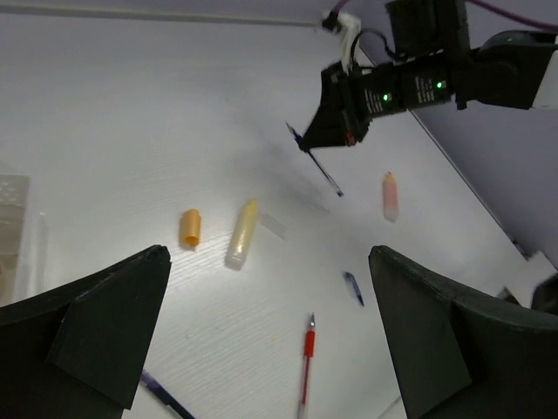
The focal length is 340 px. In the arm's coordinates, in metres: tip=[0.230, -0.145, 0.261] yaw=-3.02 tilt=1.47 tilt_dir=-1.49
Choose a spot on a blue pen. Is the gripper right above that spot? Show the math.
Blue pen: at (350, 277)
Spot straight below the gripper: (181, 356)
Error right in the image ≈ 0.217 m
Error up in the image ≈ 0.123 m
Image right, in the arm's axes = (cos(yaw), sin(yaw)) = (cos(-3.02), sin(-3.02)) = (-0.993, -0.121)
Image up, in the arm's axes = (-sin(yaw), cos(yaw)) = (0.121, -0.993)
Move = error right × image right + error up × image up = 0.217 × (-0.993, -0.121) + 0.123 × (0.121, -0.993) = (-0.201, -0.148) m
New position = tip + move = (0.230, -0.145) + (-0.201, -0.148) = (0.029, -0.293) m
Length of the move = √((-0.201)² + (-0.148)²) = 0.250 m
Lined up (within 0.02 m)? 0.250 ≥ 0.02, so no
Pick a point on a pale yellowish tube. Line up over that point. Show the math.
Pale yellowish tube: at (245, 227)
Spot straight below the gripper: (181, 356)
Error right in the image ≈ 0.056 m
Error up in the image ≈ 0.160 m
Image right, in the arm's axes = (cos(yaw), sin(yaw)) = (cos(-3.02), sin(-3.02)) = (-0.993, -0.121)
Image up, in the arm's axes = (-sin(yaw), cos(yaw)) = (0.121, -0.993)
Move = error right × image right + error up × image up = 0.056 × (-0.993, -0.121) + 0.160 × (0.121, -0.993) = (-0.036, -0.166) m
New position = tip + move = (0.230, -0.145) + (-0.036, -0.166) = (0.194, -0.311) m
Length of the move = √((-0.036)² + (-0.166)²) = 0.170 m
Lined up before the move (within 0.02 m)? 0.170 ≥ 0.02, so no
